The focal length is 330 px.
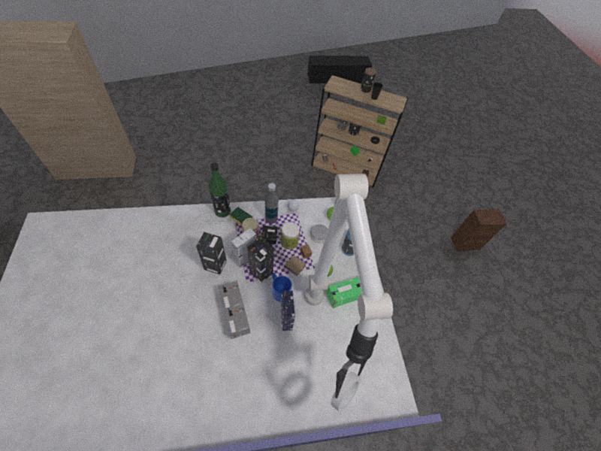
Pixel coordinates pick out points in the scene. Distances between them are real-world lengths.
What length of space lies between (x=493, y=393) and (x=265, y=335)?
5.267 ft

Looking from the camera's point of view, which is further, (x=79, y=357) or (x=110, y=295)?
(x=110, y=295)

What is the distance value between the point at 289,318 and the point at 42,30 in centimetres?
211.7

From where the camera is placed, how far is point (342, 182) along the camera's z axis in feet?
2.38

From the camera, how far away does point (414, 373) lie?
203.2cm

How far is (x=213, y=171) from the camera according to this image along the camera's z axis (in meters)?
1.32

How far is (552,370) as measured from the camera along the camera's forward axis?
2107 mm

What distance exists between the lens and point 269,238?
145.4cm

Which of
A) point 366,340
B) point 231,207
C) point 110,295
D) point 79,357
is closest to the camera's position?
point 366,340

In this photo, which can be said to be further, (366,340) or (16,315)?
(16,315)

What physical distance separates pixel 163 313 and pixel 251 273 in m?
0.36

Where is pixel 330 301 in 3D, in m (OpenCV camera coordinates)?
(0.122, 0.306, 1.336)

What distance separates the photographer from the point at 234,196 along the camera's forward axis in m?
2.69

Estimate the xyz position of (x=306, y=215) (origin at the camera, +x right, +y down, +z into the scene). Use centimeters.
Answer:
(3.0, -4.8, 158.7)

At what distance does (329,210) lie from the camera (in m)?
1.54

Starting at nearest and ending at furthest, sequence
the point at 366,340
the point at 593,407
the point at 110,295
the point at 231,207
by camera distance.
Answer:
the point at 366,340, the point at 110,295, the point at 231,207, the point at 593,407

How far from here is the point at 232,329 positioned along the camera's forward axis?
3.916 ft

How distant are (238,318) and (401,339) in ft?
4.37

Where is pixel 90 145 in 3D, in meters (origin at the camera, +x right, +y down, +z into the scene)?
(-1.516, -0.578, 2.406)

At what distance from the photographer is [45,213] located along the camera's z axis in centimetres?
147.5

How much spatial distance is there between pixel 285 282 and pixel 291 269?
6.7 cm

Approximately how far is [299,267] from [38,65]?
191.9 cm

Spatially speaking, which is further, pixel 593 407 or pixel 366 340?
pixel 593 407
